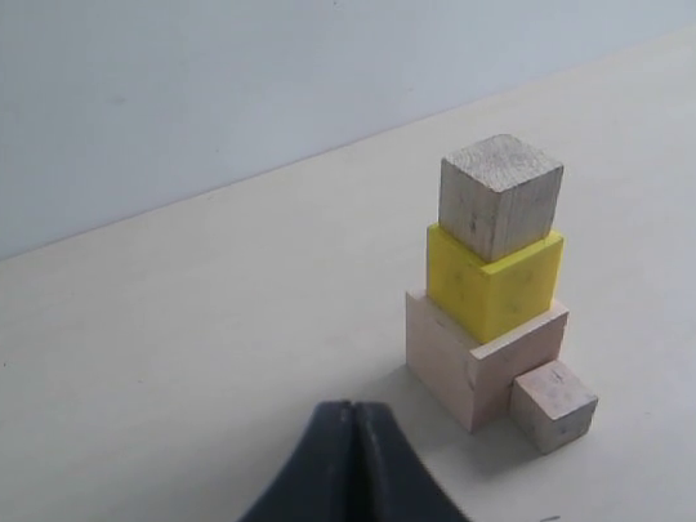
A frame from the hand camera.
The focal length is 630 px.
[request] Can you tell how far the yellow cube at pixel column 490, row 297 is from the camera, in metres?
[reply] 0.350 metres
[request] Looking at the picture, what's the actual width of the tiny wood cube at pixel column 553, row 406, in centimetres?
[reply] 4.8 centimetres
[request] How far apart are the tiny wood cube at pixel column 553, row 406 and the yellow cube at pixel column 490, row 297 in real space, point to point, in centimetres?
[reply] 9.1 centimetres
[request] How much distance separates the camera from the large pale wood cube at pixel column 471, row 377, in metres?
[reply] 0.382 metres
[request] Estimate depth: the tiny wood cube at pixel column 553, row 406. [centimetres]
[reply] 38.9 centimetres
